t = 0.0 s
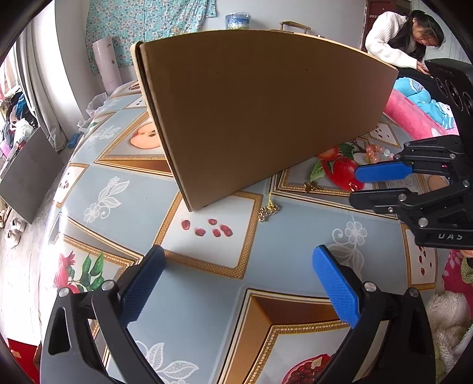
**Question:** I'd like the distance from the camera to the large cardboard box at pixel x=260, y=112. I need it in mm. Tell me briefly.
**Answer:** The large cardboard box at pixel x=260, y=112 sits about 91 mm away.

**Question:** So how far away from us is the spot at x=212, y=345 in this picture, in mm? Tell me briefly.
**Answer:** Its depth is about 79 mm.

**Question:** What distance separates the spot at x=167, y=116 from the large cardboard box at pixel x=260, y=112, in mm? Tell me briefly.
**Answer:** Roughly 50 mm.

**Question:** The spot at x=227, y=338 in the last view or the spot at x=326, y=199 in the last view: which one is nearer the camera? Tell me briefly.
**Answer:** Going with the spot at x=227, y=338 in the last view.

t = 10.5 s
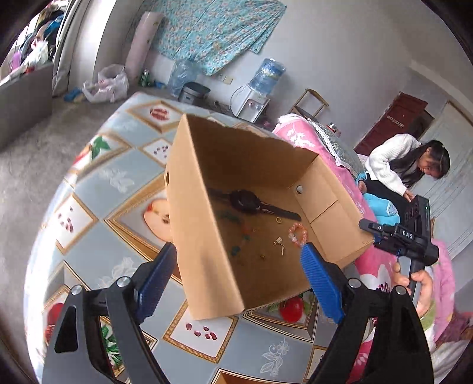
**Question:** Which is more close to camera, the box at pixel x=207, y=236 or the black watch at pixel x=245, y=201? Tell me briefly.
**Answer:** It's the box.

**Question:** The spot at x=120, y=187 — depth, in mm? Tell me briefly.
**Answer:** 214 mm, roughly.

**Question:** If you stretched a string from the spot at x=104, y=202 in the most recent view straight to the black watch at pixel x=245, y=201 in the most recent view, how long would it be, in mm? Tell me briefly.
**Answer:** Approximately 213 mm.

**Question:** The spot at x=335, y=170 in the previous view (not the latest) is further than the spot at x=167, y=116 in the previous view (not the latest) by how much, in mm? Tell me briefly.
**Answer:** by 88 mm

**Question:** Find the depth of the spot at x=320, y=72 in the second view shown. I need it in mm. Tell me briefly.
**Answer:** Depth: 1563 mm.

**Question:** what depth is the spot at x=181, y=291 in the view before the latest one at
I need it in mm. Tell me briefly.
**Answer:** The depth is 98 mm.

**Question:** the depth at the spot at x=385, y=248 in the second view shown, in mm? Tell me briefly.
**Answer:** About 264 mm.

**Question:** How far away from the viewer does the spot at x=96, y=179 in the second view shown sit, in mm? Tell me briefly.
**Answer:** I'd estimate 197 mm.

